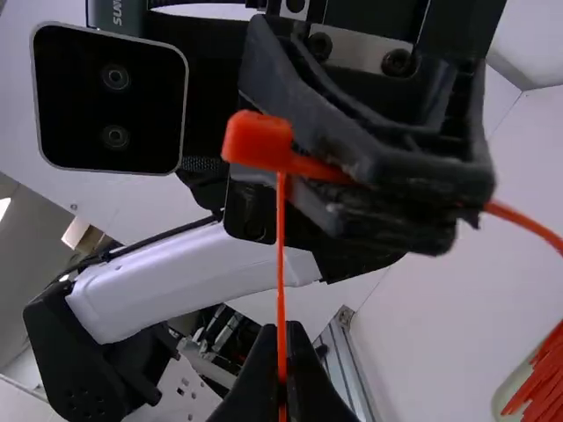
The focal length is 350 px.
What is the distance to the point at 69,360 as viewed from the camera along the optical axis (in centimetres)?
24.5

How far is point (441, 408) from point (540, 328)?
0.17 m

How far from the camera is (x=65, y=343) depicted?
24.0 cm

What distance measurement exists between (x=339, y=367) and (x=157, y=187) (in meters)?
0.55

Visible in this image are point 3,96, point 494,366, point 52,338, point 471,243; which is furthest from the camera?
point 3,96

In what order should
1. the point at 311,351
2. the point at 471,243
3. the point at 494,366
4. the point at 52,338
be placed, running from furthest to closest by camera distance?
the point at 471,243 > the point at 494,366 > the point at 52,338 > the point at 311,351

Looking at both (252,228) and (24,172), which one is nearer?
(252,228)

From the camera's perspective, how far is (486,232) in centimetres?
59.2

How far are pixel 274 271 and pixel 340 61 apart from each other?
0.15 meters

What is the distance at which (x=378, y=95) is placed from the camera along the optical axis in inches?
3.46

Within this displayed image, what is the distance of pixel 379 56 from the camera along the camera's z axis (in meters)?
0.09

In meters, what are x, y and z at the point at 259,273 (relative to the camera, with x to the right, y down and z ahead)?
(-0.015, 0.038, 0.224)

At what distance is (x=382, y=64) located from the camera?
9.2cm

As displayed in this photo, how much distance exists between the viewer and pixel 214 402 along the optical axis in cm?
32.2

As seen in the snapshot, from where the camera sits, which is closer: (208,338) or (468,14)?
(468,14)

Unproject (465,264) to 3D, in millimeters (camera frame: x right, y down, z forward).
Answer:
(317, 85, 595)

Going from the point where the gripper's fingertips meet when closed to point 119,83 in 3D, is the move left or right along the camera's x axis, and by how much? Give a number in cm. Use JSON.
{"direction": "left", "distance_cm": 5.0}

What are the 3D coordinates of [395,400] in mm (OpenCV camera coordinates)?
(184, 302, 558)

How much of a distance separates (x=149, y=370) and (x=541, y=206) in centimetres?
57.5

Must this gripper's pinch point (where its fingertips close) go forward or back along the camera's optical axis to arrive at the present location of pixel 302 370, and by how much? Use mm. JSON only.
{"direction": "back", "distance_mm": 29}

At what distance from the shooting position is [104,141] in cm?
10.7

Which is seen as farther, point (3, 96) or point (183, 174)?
point (3, 96)

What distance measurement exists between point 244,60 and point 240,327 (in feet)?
6.15

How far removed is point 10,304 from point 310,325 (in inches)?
154.77

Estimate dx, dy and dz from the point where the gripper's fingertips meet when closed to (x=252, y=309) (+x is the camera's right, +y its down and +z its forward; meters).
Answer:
(-0.073, 0.194, 0.746)

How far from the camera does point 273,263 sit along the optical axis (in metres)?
0.22

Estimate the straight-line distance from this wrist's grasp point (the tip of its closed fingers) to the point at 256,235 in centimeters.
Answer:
4.1
